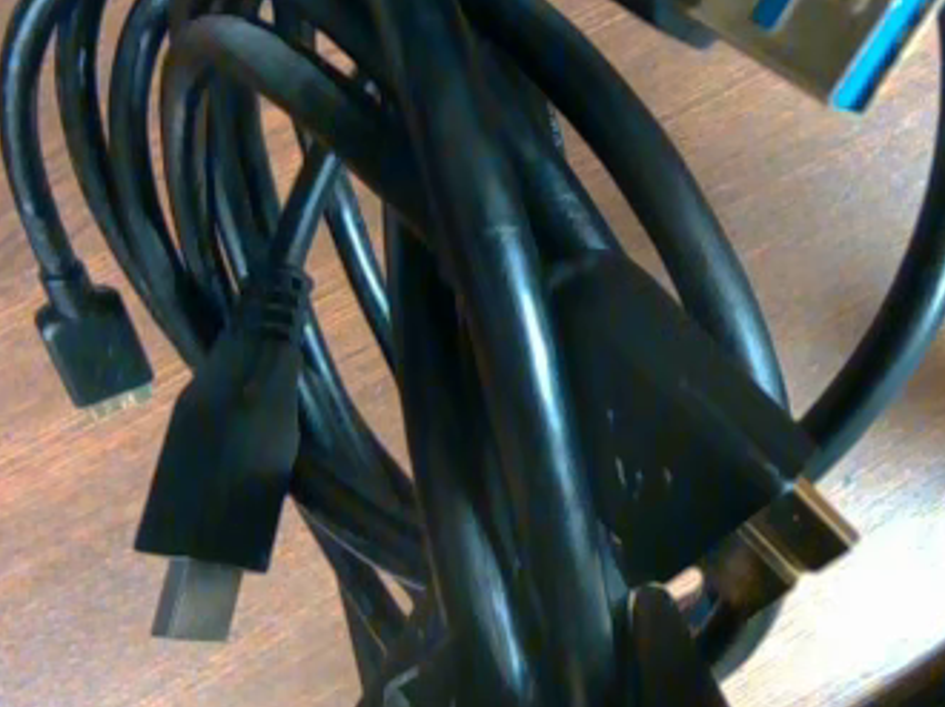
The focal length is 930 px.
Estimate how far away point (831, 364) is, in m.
0.377
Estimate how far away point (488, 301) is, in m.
0.073
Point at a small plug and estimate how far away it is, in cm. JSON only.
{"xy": [230, 439], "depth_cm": 12.0}
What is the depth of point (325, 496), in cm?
13.2
